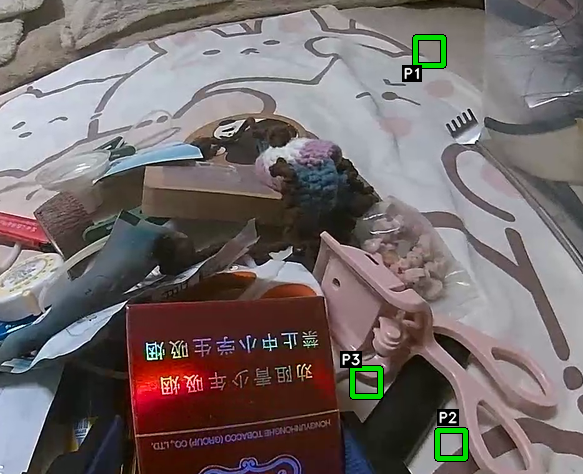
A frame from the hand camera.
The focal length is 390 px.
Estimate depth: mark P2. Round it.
About 12cm
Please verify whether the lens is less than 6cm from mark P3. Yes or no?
No
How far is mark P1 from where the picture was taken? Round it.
About 46cm
